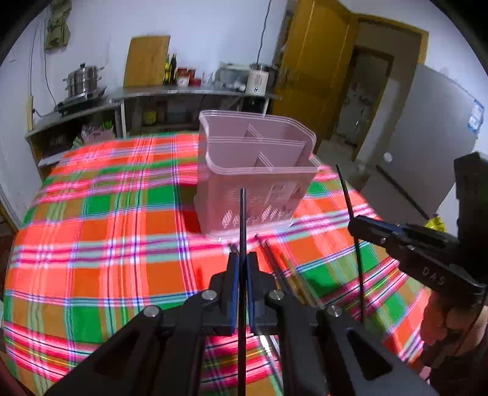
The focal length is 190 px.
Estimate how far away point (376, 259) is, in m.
0.263
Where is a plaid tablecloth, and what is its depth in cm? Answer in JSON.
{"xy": [107, 238], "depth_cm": 20.6}
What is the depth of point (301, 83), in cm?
127.1
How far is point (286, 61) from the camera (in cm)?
109.0
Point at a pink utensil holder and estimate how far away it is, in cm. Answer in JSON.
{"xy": [253, 177], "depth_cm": 19.1}
